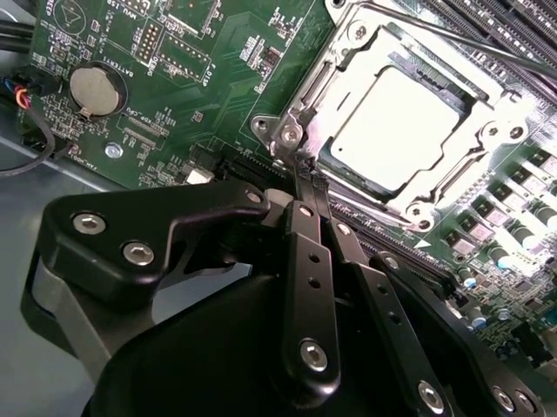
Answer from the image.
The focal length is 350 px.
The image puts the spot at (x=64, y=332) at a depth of seventy-one millimetres.
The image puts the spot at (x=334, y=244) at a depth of one hundred fifteen millimetres.
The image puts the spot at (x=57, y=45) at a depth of one hundred thirty-eight millimetres.
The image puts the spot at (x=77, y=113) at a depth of one hundred forty-three millimetres.
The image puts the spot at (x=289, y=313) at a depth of seventy millimetres.
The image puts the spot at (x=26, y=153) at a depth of one hundred fifty-four millimetres.
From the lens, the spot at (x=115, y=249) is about sixty-nine millimetres away.
